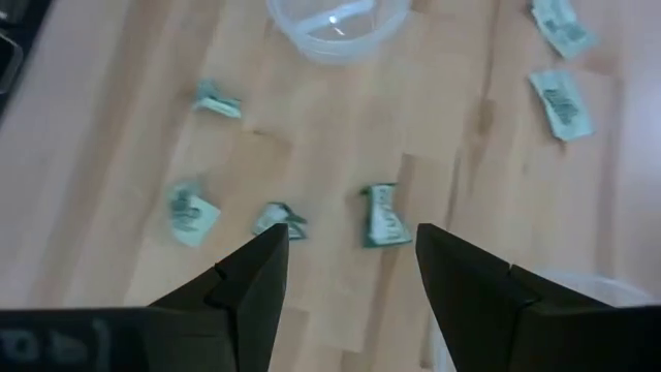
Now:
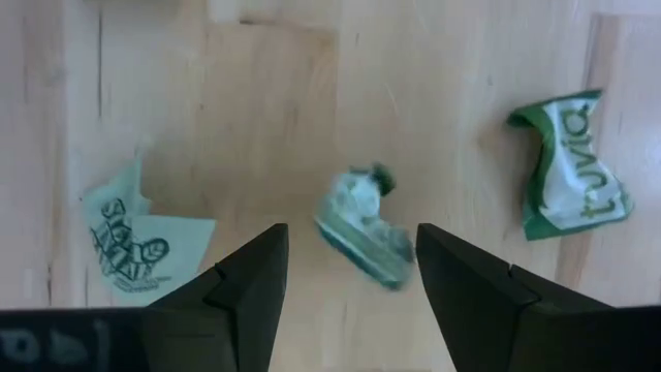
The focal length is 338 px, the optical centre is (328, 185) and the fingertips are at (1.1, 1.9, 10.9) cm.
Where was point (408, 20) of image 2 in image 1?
[324, 143]
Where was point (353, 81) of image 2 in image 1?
[297, 166]
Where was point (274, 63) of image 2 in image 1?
[264, 151]
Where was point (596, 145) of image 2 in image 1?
[394, 206]
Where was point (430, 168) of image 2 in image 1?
[322, 210]
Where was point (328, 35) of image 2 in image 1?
[290, 145]
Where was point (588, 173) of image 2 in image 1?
[388, 218]
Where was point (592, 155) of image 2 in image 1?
[389, 210]
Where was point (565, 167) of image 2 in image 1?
[378, 214]
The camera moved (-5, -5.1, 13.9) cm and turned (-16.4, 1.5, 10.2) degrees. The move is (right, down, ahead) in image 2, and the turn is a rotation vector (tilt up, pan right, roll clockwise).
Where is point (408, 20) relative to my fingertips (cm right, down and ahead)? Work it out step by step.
Match in image 1: (324, 143)
Lens distortion: small
Without the rotation = (324, 143) rotated by (16.4, -1.5, -10.2) degrees = (297, 41)
Disparity in x = 297 - 408 = -111 px
Pixels from centre = 297 - 328 = -31 px
Depth = (focal length * move right - pixels from centre * move ahead) / disparity = (338 * (-5) - (-31) * 13.9) / (-111) = (-1690 - (-430.9)) / (-111) = -1259.1 / (-111) = 11.3 cm
Right of the camera = (x - centre x) * depth / focal length = (408 - 328) * 11.3 / 338 = 2.7 cm
Down from the camera = (y - centre y) * depth / focal length = (20 - 185) * 11.3 / 338 = -5.5 cm
Offset = (right, down, depth) - fingertips = (2.7, -5.5, 11.3) - (1.1, 1.9, 10.9) = (1.6, -7.4, 0.4) cm
Is that point where the fingertips would close? no
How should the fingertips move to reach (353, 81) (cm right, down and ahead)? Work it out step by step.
Match in image 1: (297, 166)
Lens distortion: small
Without the rotation = (297, 166) rotated by (16.4, -1.5, -10.2) degrees = (274, 72)
Disparity in x = 274 - 353 = -79 px
Pixels from centre = 274 - 328 = -54 px
Depth = (focal length * move right - pixels from centre * move ahead) / disparity = (338 * (-5) - (-54) * 13.9) / (-79) = (-1690 - (-750.6)) / (-79) = -939.4 / (-79) = 11.9 cm
Right of the camera = (x - centre x) * depth / focal length = (353 - 328) * 11.9 / 338 = 0.9 cm
Down from the camera = (y - centre y) * depth / focal length = (81 - 185) * 11.9 / 338 = -3.7 cm
Offset = (right, down, depth) - fingertips = (0.9, -3.7, 11.9) - (1.1, 1.9, 10.9) = (-0.2, -5.6, 1.0) cm
Is that point where the fingertips would close? no
